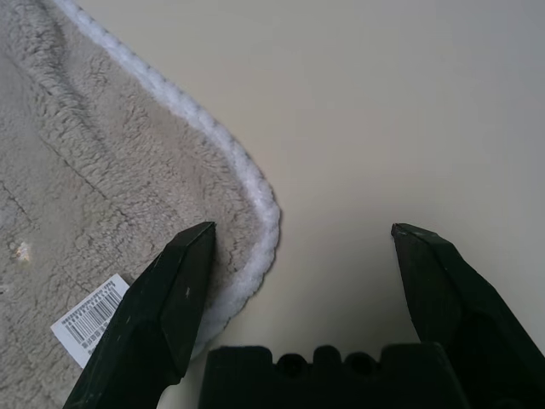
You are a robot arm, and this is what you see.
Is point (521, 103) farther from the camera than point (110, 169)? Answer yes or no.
Yes.
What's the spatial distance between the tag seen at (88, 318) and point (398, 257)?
4 inches.
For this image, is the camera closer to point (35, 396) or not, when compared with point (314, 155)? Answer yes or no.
Yes.
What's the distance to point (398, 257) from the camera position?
5 inches.
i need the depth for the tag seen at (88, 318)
4 inches.
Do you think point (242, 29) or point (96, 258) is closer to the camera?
Point (96, 258).
